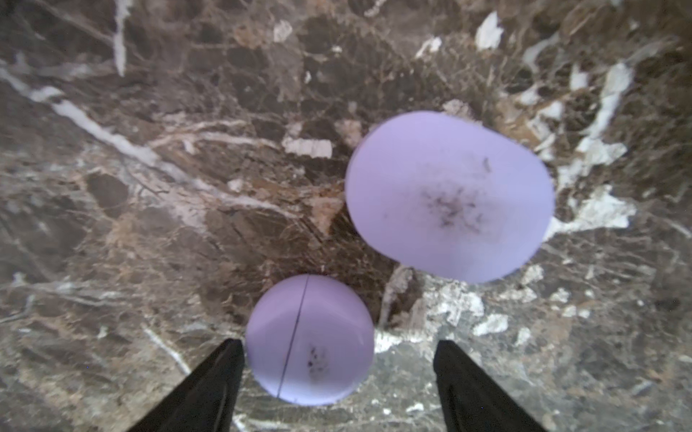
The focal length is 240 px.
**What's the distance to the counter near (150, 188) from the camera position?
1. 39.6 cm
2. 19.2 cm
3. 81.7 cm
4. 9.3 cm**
4. 9.3 cm

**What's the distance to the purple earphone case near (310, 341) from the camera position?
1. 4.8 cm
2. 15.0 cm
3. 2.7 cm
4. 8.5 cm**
4. 8.5 cm

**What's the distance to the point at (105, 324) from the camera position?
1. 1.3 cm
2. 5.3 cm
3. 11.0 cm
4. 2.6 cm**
3. 11.0 cm

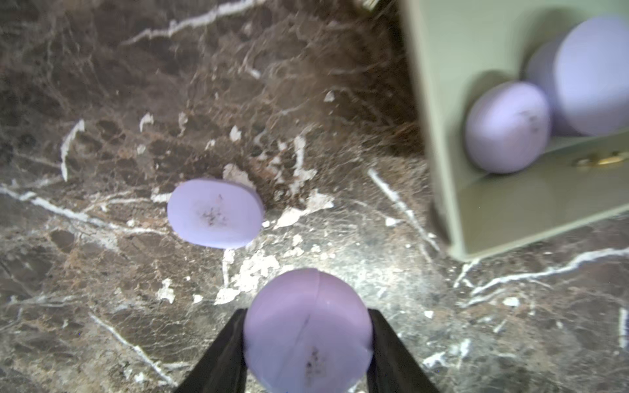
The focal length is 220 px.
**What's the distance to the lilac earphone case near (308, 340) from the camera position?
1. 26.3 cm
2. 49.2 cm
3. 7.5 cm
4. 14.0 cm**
3. 7.5 cm

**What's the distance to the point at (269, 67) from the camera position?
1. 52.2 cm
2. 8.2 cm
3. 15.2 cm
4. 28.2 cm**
3. 15.2 cm

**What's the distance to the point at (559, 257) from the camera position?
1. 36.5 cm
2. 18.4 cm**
2. 18.4 cm

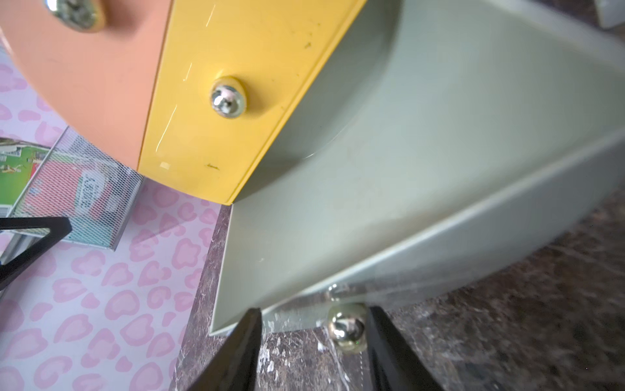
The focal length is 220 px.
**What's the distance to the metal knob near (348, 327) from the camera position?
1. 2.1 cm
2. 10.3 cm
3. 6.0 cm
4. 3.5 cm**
2. 10.3 cm

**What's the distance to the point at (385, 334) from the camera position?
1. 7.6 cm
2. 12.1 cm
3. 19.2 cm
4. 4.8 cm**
1. 7.6 cm

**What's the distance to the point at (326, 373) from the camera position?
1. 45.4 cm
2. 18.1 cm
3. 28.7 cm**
2. 18.1 cm

